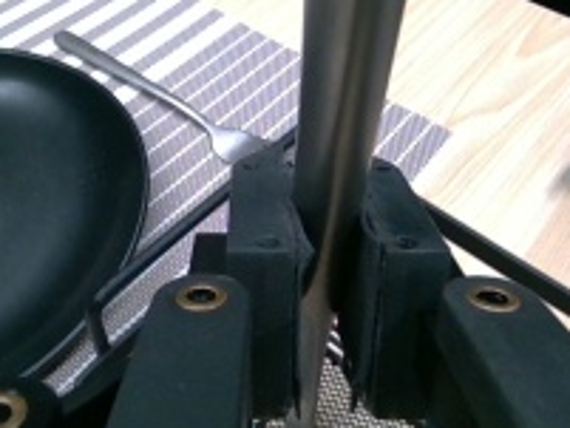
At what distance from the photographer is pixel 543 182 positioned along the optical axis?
0.314m

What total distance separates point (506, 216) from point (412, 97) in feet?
0.290

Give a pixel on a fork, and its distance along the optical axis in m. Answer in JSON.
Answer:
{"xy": [103, 60], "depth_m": 0.349}

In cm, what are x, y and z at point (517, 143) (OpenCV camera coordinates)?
(12.3, -3.8, 32.9)

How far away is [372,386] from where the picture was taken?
0.087 metres

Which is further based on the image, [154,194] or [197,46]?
[197,46]

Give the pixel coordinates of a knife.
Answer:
[355, 46]

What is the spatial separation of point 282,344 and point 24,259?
219 mm

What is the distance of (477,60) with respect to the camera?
0.367 meters

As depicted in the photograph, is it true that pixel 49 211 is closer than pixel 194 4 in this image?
Yes

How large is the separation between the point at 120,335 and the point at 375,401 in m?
0.188

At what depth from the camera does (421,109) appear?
13.43 inches

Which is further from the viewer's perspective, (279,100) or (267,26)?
(267,26)

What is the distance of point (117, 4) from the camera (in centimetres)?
39.0

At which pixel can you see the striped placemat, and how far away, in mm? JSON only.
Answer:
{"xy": [199, 60], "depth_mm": 359}

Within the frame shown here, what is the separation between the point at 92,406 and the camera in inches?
2.64

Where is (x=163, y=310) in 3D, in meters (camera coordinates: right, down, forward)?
(-0.014, 0.011, 0.069)

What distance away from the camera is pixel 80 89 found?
30.6 centimetres

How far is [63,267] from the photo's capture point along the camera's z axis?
263 millimetres

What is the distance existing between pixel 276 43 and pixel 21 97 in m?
0.151
